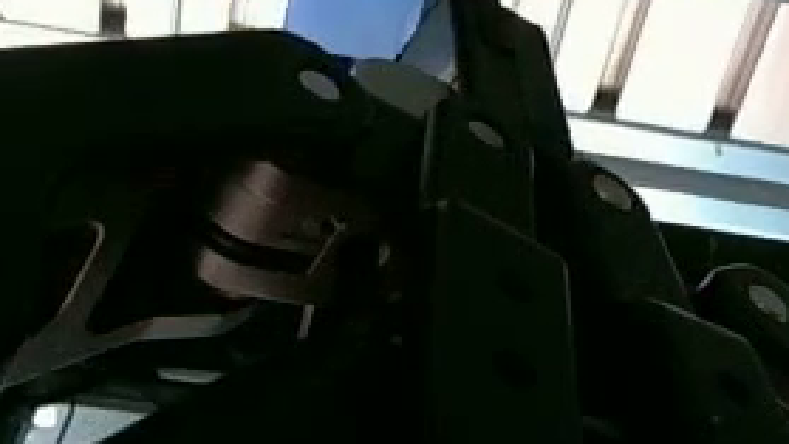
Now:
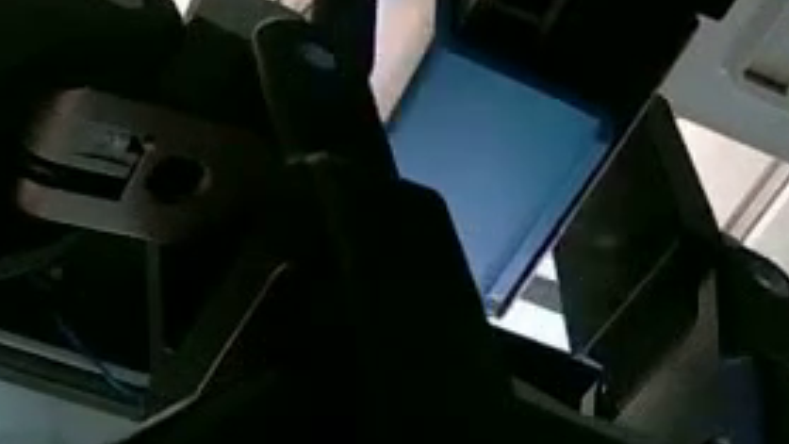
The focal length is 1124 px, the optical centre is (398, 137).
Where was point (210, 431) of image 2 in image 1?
on the gripper
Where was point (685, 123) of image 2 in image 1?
out of view
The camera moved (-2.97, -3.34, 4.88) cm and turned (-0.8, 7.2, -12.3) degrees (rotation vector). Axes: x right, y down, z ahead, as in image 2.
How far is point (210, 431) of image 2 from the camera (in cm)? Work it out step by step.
Match in image 1: it moves with the camera, so can't triangulate
Depth ≈ 7.4 cm
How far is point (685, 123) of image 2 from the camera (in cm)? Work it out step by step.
Match in image 1: out of view, so can't triangulate
Depth ≈ 29.7 cm
